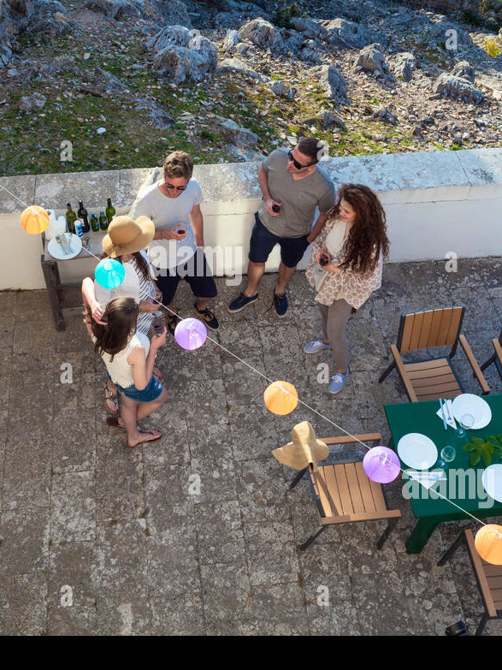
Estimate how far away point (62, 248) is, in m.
5.008
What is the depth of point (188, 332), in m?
4.230
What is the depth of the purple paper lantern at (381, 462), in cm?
394.9
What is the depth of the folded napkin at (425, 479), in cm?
410.2
